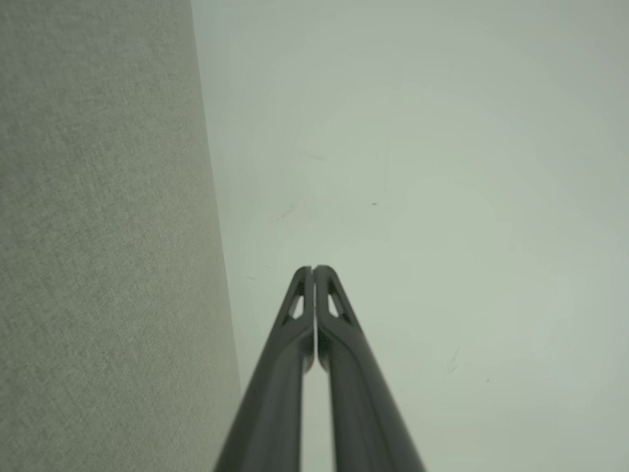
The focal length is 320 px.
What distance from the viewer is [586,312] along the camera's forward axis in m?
0.736

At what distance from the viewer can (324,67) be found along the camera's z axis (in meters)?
0.517

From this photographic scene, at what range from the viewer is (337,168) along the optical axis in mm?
589

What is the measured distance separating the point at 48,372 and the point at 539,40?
0.701m

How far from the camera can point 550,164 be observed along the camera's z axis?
0.586 m

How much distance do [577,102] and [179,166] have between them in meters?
0.637

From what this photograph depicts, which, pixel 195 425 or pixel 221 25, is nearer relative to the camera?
pixel 195 425

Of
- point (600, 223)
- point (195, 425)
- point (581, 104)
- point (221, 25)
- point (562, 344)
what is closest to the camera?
point (195, 425)

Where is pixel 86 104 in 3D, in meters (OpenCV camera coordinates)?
(-0.120, -0.069, 0.165)

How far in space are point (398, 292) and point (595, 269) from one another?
0.429 metres

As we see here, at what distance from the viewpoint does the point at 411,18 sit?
0.492 metres

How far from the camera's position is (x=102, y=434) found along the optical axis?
0.174 metres

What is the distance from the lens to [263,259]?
2.198 feet

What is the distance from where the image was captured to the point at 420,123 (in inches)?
21.99

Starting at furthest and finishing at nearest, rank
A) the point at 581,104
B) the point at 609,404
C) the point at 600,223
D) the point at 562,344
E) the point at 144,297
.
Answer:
the point at 609,404, the point at 562,344, the point at 600,223, the point at 581,104, the point at 144,297

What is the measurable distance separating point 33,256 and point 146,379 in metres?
0.127

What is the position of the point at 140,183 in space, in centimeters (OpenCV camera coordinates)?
(-11.7, -3.5, 21.5)

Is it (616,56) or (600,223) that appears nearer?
(616,56)

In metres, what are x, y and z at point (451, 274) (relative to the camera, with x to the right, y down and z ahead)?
(0.297, 0.083, 0.692)

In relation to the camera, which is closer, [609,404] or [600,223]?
[600,223]

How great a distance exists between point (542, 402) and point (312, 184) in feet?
2.981

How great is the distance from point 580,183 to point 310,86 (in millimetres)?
532

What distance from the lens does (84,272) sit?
16.2 centimetres
